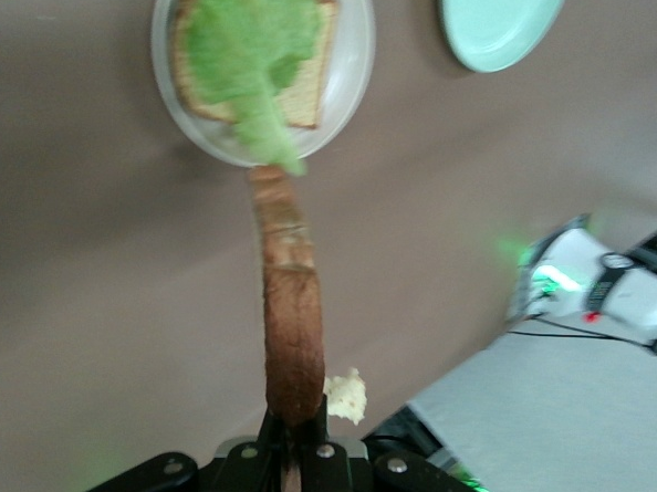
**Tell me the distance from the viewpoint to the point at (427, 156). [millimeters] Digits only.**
568

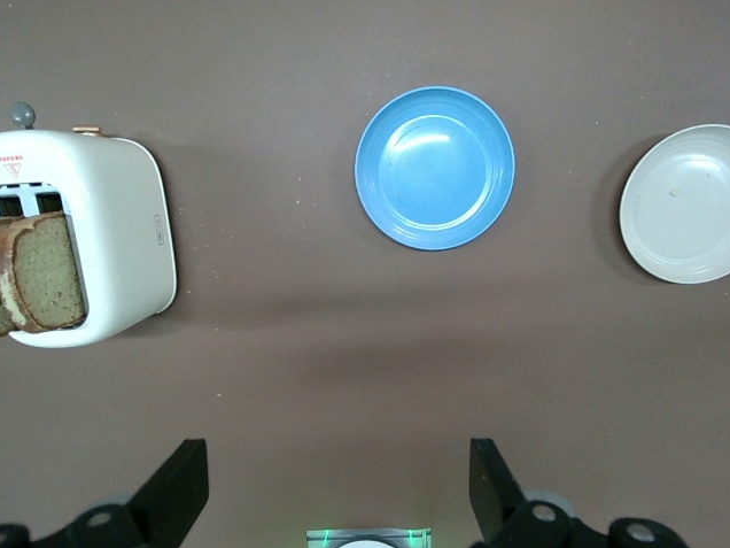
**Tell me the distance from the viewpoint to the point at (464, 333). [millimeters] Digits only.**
617

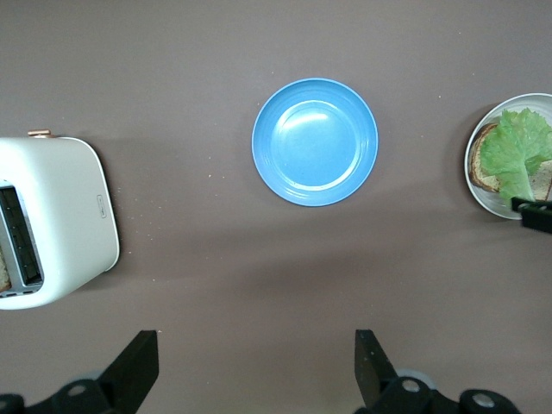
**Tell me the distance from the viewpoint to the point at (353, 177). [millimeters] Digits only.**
544

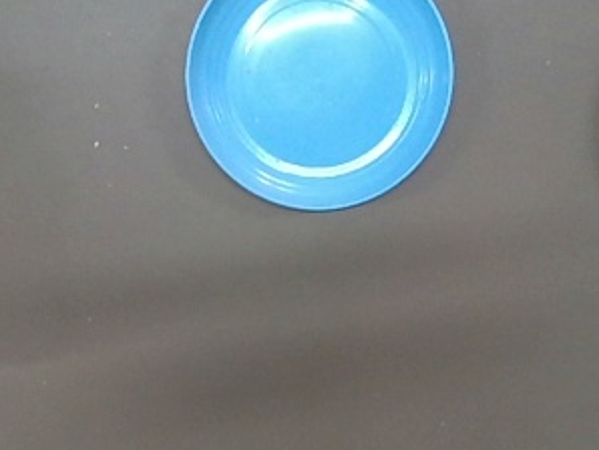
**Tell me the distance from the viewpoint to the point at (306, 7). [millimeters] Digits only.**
586

